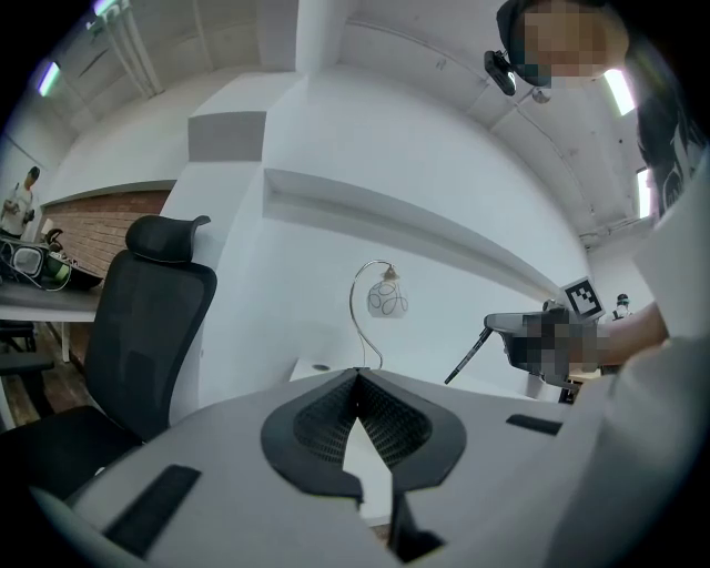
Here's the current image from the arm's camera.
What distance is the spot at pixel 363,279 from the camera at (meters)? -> Roughly 0.756 m.
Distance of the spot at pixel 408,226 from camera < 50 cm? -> no
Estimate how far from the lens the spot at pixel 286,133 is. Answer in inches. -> 24.1 in, roughly.
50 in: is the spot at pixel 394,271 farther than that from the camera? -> no
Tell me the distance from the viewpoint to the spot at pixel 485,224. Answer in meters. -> Roughly 0.787 m from the viewpoint.
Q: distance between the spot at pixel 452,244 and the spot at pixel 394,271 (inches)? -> Roughly 23.7 in.
